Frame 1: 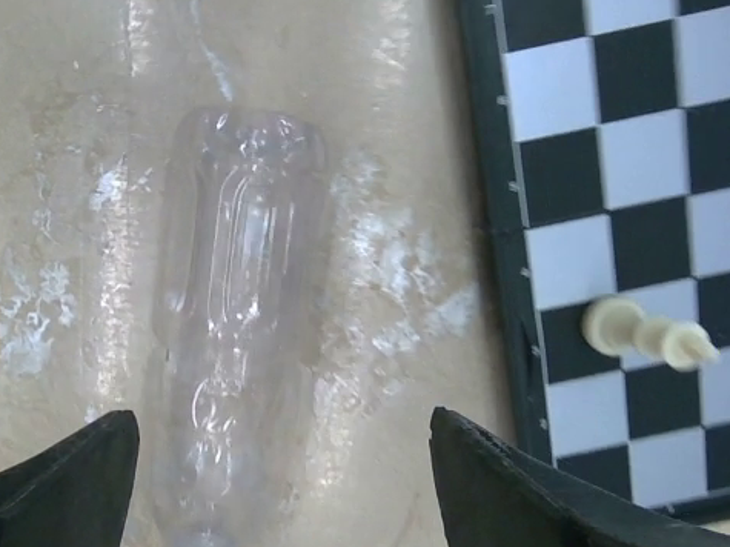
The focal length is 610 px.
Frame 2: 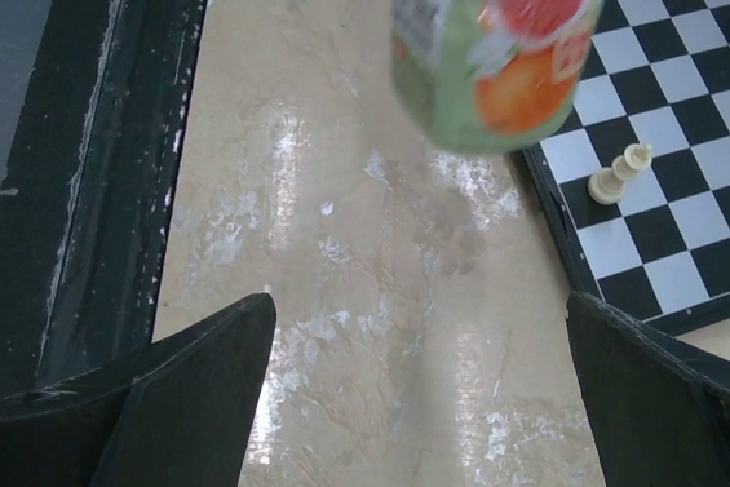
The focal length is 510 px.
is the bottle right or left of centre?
right
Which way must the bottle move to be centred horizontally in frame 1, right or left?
right
